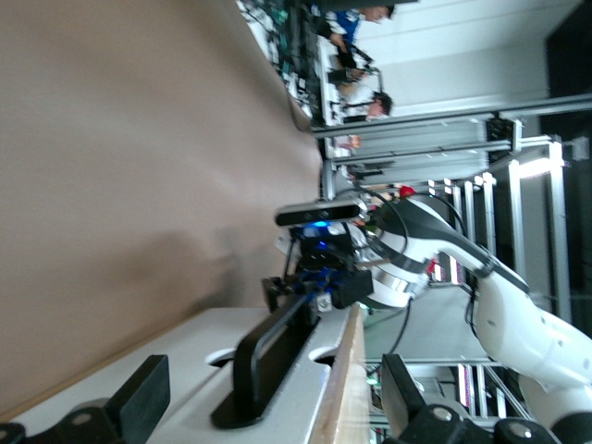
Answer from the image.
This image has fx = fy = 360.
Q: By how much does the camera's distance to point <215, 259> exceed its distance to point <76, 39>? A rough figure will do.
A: 23 cm
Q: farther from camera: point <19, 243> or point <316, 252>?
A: point <316, 252>
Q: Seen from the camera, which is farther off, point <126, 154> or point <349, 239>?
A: point <349, 239>
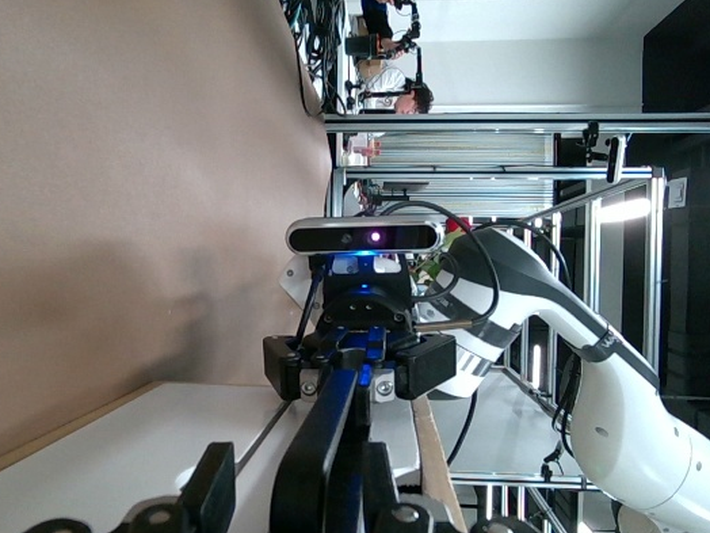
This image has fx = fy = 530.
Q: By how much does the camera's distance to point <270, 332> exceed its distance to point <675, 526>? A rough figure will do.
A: 24 cm
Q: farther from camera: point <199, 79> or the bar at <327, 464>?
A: point <199, 79>
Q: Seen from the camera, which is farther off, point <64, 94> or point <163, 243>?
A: point <163, 243>
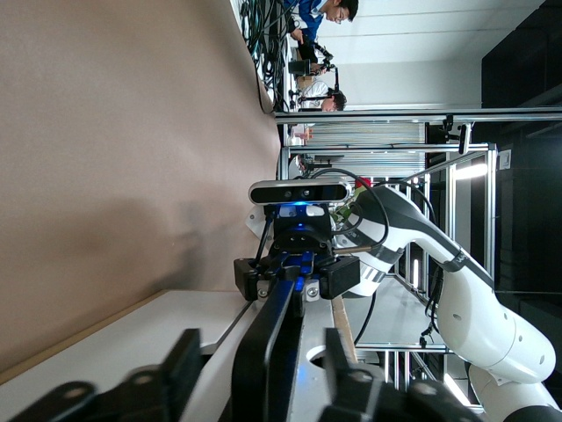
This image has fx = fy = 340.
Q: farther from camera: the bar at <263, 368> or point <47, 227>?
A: point <47, 227>
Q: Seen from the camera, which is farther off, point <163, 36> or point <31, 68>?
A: point <163, 36>
